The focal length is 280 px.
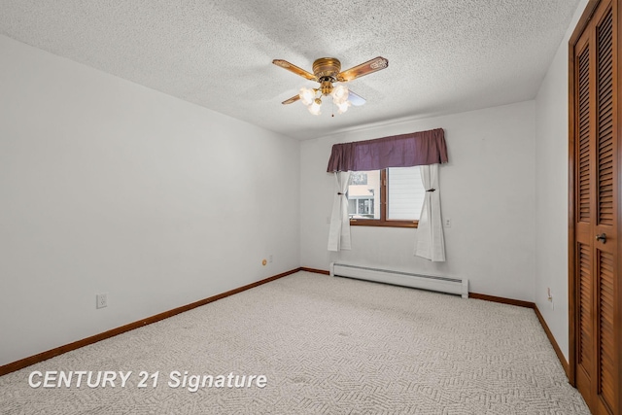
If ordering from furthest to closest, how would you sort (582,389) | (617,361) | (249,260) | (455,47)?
(249,260)
(455,47)
(582,389)
(617,361)

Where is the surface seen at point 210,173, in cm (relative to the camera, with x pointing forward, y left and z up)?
(352, 128, 43)

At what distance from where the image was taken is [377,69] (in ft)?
6.25

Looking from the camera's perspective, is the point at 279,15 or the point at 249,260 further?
the point at 249,260

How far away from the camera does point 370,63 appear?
1.85 metres

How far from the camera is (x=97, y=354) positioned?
2.23m

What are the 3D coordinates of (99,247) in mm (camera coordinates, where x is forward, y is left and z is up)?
(2496, 1904, -359)

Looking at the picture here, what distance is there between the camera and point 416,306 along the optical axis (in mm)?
3293

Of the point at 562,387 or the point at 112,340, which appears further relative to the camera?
the point at 112,340

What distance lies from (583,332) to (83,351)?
3.61 m

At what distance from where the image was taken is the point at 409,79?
2672 mm

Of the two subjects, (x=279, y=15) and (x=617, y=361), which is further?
(x=279, y=15)

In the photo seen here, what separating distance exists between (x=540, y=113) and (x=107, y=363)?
454 centimetres

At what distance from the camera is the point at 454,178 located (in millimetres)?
3715

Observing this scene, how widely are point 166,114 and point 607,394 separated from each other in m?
3.98

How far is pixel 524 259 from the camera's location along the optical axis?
3.27 m

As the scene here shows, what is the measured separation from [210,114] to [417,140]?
9.25 feet

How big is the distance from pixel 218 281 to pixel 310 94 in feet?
8.67

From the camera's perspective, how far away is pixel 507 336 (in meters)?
2.50

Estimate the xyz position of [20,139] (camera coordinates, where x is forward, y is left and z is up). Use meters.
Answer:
(2.08, 2.17, 0.51)

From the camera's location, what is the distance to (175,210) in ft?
10.3

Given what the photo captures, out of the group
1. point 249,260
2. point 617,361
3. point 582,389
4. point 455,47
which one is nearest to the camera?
point 617,361

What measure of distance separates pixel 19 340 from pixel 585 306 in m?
3.83
